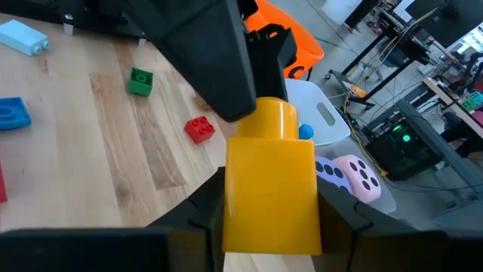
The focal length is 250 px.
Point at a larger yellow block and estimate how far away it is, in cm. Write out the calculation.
Position in the image: (270, 216)
Edges: (271, 253), (276, 139)
Span in the image = √((276 - 271)² + (253 - 139)²) = 114 px
Physical span ≈ 3.7 cm
Distance = focal length · physical span / span in the image = 250 · 3.7 / 114 = 8.1 cm
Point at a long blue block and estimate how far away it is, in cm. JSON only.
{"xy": [16, 119], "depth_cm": 24.1}
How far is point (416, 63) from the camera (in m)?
3.30
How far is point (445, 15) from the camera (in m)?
2.42
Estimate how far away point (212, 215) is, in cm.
6.6
